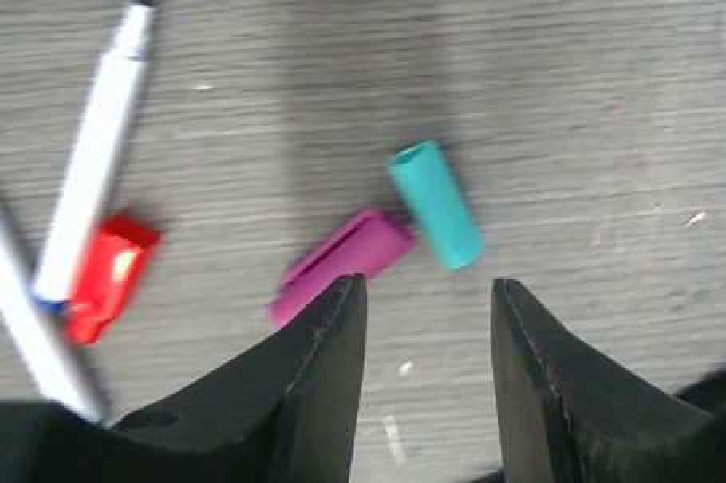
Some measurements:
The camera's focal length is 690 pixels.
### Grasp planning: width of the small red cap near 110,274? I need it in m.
0.014 m.

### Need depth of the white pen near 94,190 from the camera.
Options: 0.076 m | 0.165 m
0.165 m

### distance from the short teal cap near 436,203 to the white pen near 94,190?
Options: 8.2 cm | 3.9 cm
8.2 cm

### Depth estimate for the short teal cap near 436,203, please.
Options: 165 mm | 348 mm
165 mm

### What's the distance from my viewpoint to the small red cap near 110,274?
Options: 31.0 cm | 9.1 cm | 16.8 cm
16.8 cm

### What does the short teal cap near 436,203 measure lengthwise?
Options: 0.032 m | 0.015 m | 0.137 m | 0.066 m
0.032 m

